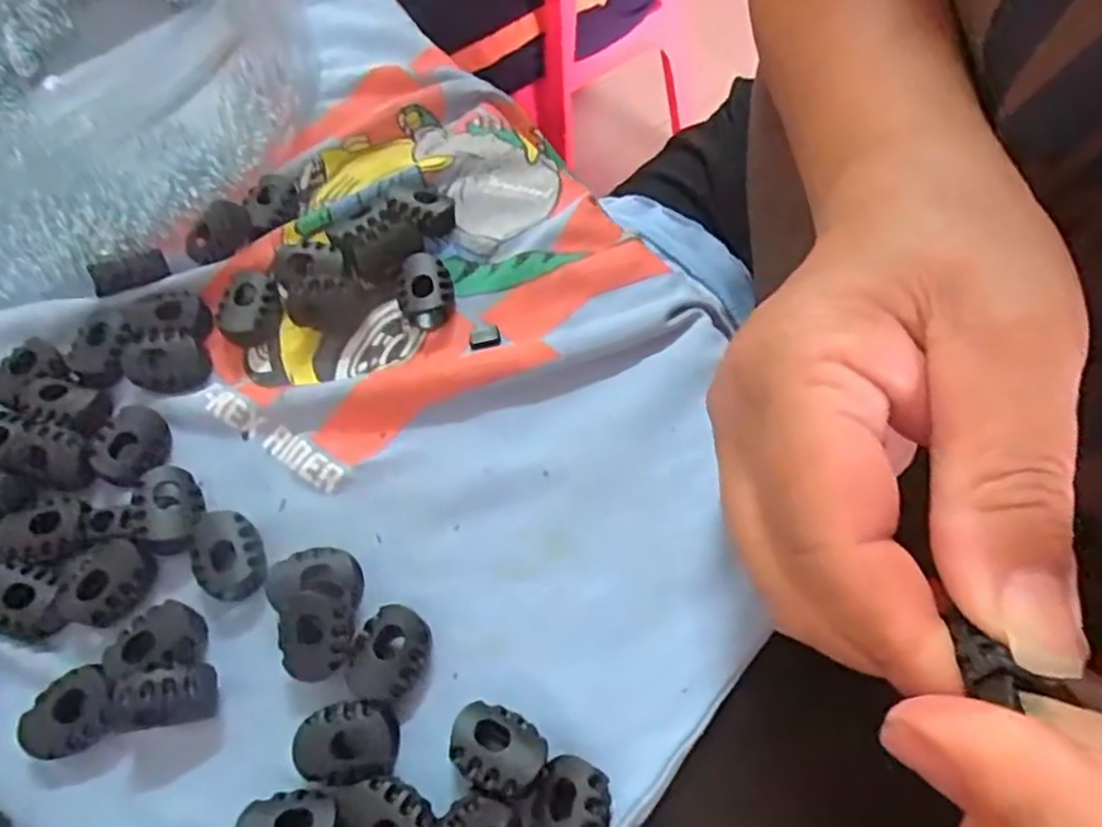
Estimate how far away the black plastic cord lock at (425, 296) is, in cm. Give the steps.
Edge pixels: (425, 252), (425, 331)
True span: about 2.4 cm
Span in pixels = 331 - 252 = 79 px
Focal length: about 730 px
Distance from the camera = focal length * true span / span in pixels = 730 * 2.4 / 79 = 22.2 cm
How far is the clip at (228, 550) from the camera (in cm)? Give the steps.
Edge pixels: (227, 510), (227, 601)
True span: about 2.3 cm
Span in pixels = 601 - 510 = 91 px
Distance from the camera = focal length * true span / span in pixels = 730 * 2.3 / 91 = 18.5 cm
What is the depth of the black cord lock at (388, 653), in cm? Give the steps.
Edge pixels: (402, 605), (372, 700)
True span: about 2.4 cm
Span in pixels = sqrt((402 - 372)^2 + (700 - 605)^2) = 100 px
Distance from the camera = focal length * true span / span in pixels = 730 * 2.4 / 100 = 17.5 cm
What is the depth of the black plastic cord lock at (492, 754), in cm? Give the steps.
Edge pixels: (449, 748), (548, 748)
True span: about 2.2 cm
Span in pixels = 548 - 449 = 99 px
Distance from the camera = focal length * true span / span in pixels = 730 * 2.2 / 99 = 16.2 cm
